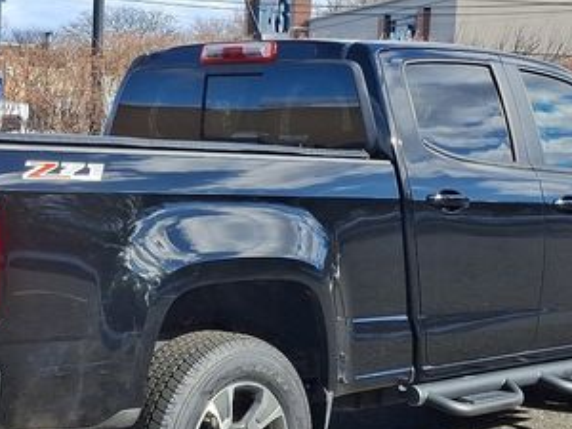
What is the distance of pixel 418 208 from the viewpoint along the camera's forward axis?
5083 millimetres

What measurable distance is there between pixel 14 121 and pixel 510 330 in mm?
13616

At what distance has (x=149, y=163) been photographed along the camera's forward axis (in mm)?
4123

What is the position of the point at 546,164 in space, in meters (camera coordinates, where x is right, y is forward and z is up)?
(1.24, 5.92, 0.23)

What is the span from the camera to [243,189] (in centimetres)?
441

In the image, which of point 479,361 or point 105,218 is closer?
point 105,218

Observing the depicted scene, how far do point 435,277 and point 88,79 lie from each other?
45.1 feet

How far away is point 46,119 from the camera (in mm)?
18343

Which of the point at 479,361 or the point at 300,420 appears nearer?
the point at 300,420

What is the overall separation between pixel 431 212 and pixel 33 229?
1953 mm

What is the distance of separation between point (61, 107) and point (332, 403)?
14.1 meters

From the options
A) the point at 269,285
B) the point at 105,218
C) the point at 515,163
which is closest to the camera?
the point at 105,218

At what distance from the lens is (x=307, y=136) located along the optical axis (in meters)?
5.36

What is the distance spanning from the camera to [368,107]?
17.0 feet

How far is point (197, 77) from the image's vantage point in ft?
19.3

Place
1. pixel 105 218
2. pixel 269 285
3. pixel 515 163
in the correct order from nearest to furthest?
1. pixel 105 218
2. pixel 269 285
3. pixel 515 163

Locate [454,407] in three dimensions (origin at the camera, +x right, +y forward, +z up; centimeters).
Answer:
(71, 521, -81)

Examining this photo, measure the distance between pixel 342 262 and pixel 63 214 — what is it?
1.31 meters

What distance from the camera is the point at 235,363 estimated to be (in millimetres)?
4365

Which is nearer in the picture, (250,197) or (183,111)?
(250,197)

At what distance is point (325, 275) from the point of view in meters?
4.66

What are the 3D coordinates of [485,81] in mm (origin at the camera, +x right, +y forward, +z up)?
(928, 5804, 622)

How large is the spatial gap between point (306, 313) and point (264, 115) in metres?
1.15
